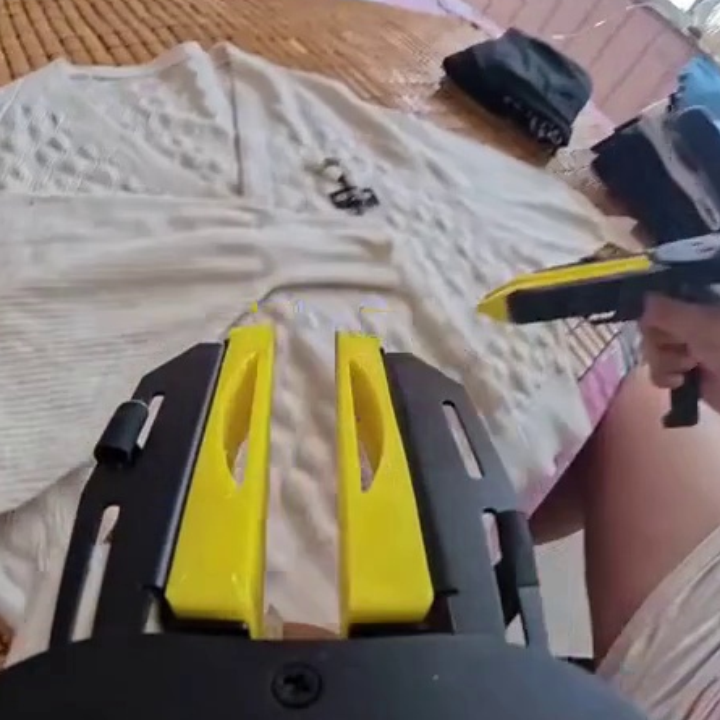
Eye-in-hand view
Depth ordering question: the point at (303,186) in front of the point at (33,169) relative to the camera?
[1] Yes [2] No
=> 2
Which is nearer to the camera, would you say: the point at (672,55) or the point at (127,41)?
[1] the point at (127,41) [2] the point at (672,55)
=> 1
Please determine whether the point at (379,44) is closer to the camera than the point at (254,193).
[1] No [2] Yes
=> 1
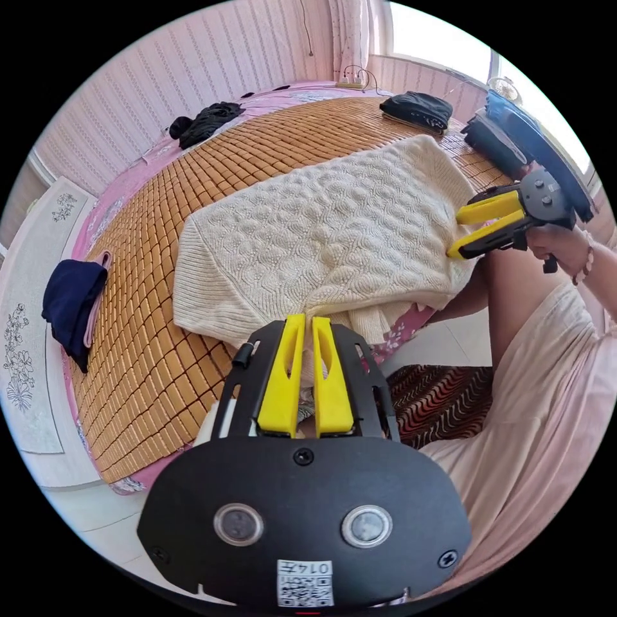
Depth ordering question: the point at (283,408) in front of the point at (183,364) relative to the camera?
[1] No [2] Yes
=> 2
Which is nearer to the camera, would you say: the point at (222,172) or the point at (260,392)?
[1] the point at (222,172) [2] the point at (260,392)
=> 2
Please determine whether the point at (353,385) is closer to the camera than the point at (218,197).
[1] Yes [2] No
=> 1
